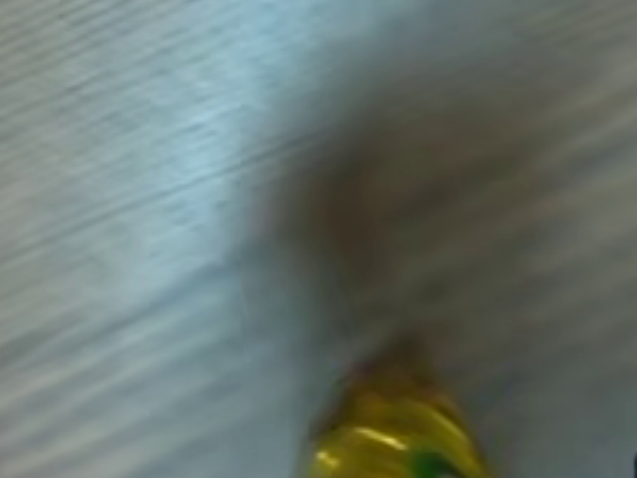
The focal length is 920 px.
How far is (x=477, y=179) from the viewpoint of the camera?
21.8 centimetres

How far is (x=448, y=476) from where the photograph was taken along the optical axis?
199mm

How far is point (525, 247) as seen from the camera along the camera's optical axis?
0.220m

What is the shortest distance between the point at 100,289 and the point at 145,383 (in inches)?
1.02

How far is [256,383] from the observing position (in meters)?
0.231

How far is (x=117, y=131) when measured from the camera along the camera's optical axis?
222mm

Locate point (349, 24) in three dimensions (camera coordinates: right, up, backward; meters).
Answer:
(0.008, 0.051, -0.213)

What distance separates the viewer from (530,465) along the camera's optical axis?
0.230 m

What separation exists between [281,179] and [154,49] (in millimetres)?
44

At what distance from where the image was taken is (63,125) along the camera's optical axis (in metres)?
0.222

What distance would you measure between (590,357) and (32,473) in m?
0.142

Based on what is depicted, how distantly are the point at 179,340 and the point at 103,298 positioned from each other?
0.071ft

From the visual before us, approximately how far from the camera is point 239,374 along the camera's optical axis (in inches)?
9.10

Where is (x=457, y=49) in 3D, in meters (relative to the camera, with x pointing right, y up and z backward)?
(0.033, 0.045, -0.212)

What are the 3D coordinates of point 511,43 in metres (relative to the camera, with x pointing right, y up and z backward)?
(0.045, 0.046, -0.211)

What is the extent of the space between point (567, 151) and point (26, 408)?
14.8 cm

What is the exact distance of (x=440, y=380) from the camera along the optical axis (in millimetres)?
228

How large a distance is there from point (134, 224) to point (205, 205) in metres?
0.018

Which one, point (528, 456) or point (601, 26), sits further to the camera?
point (528, 456)
